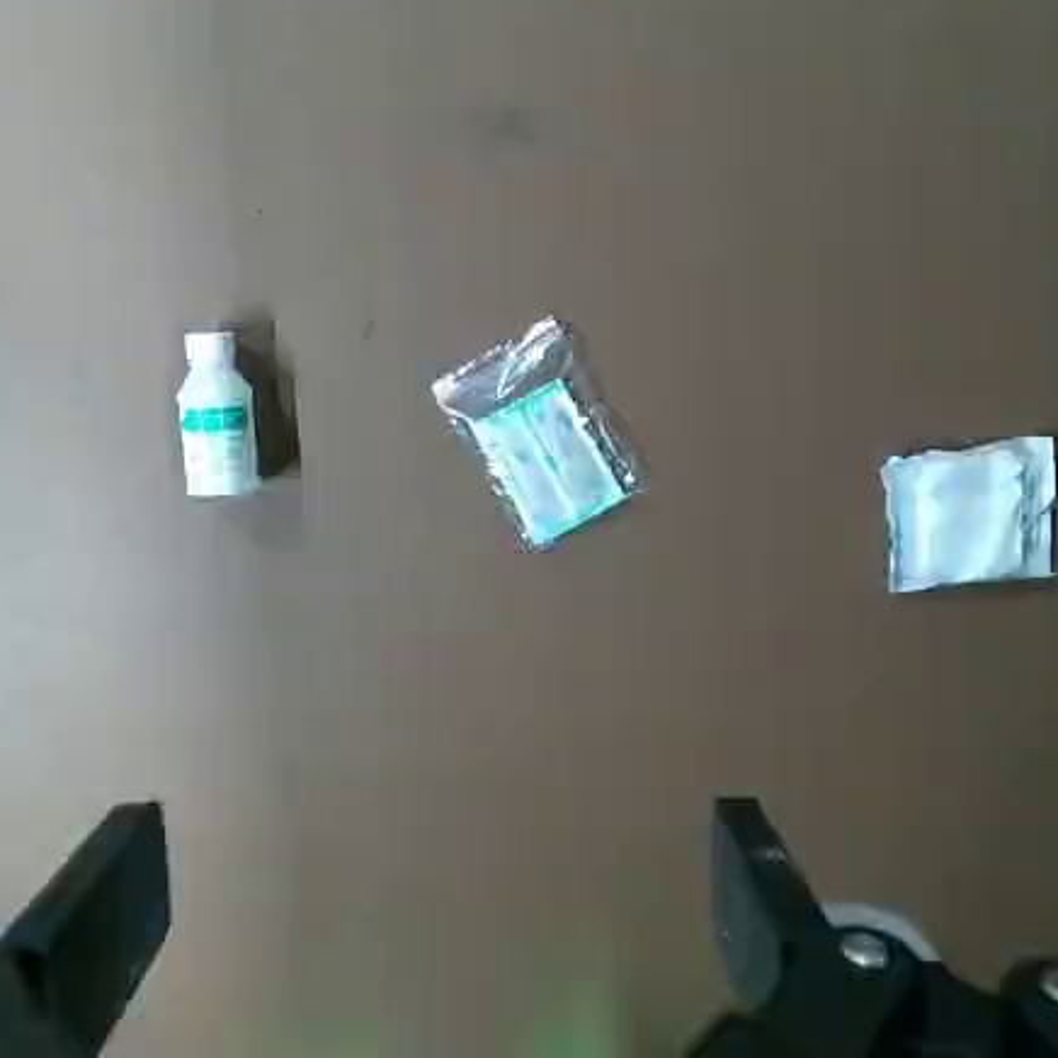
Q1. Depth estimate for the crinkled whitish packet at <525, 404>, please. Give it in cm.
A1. 59.9cm

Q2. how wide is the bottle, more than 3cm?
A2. yes

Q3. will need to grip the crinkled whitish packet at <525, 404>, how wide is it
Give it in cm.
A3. 8.5cm

